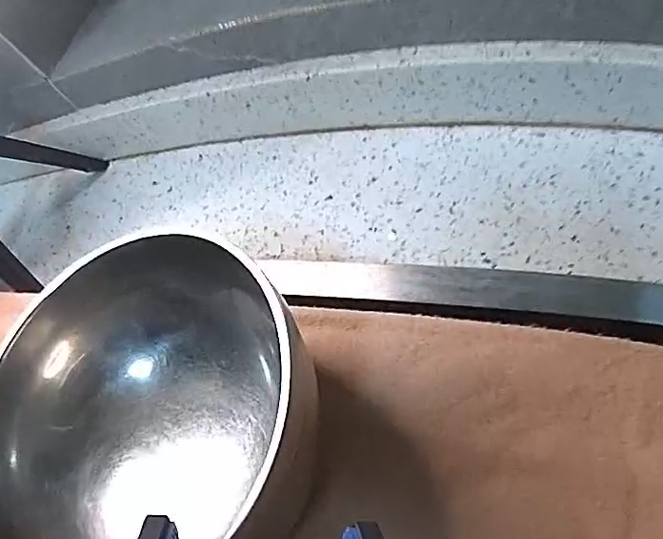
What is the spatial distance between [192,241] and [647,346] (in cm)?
16.9

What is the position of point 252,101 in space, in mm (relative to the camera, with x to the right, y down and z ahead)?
(-45, -104, 348)

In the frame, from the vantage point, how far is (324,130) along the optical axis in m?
0.36

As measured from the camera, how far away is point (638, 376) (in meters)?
0.19

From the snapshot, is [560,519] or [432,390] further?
[432,390]

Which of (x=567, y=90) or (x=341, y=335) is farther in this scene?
(x=567, y=90)

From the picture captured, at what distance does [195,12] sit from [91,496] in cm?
28.2

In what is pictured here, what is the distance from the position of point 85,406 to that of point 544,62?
0.27 metres

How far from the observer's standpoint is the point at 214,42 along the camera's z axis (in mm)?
326

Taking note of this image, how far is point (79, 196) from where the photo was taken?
17.00 inches

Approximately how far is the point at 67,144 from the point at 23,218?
8.3 cm

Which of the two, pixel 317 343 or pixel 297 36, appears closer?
pixel 317 343

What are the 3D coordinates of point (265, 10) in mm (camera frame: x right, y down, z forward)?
(-32, -146, 306)

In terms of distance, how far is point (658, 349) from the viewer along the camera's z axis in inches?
7.43

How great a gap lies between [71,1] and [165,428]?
35.1 centimetres

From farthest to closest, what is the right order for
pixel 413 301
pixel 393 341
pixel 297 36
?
pixel 297 36 > pixel 413 301 > pixel 393 341

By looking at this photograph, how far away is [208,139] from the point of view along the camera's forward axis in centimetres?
39.0

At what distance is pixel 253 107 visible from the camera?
352 mm

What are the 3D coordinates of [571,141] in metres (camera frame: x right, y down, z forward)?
(0.127, -0.072, 0.291)

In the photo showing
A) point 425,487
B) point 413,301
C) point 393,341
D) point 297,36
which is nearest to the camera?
point 425,487

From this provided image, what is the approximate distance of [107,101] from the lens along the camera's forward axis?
39.1 cm

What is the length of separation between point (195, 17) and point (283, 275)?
170 mm

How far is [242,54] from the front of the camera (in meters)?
0.33
